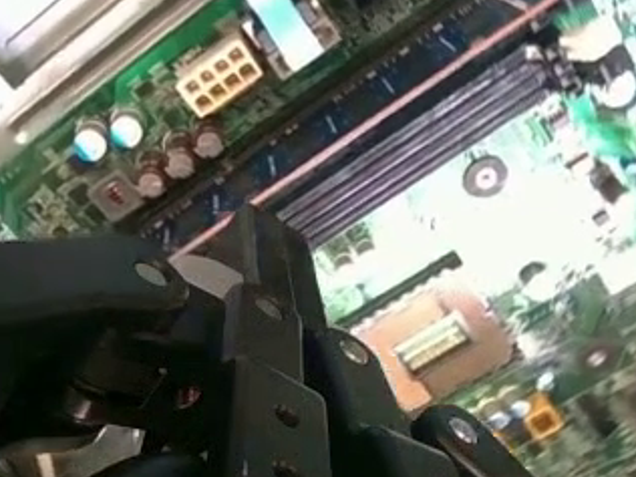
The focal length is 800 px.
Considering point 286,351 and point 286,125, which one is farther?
point 286,125

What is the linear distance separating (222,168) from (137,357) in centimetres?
9.5

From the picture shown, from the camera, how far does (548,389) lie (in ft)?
0.841

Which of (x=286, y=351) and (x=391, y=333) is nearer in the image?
(x=286, y=351)

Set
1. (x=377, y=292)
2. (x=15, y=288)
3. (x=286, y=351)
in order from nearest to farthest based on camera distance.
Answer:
1. (x=15, y=288)
2. (x=286, y=351)
3. (x=377, y=292)

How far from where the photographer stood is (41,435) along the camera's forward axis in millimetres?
98

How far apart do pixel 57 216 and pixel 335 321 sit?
0.278 feet

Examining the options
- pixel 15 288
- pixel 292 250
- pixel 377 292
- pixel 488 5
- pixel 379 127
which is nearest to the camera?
pixel 15 288

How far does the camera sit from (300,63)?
0.176 meters

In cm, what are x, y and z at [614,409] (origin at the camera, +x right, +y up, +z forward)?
(9.5, -5.5, 26.4)

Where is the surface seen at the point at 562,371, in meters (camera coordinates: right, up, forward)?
(0.075, -0.041, 0.254)

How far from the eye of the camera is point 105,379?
4.16 inches

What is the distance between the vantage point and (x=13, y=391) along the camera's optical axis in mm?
97

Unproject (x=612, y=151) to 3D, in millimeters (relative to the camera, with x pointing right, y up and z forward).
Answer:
(78, 23, 221)

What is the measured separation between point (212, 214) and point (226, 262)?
1.51 inches

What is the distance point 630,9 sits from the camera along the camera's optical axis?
0.204m

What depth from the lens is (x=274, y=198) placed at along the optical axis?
0.686 ft

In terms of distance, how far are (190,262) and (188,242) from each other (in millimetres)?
45

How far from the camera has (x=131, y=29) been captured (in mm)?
197

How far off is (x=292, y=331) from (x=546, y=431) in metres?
0.165

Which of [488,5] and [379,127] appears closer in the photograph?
[488,5]

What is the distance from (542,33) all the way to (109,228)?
118 millimetres

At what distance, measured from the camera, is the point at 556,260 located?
23.4 centimetres
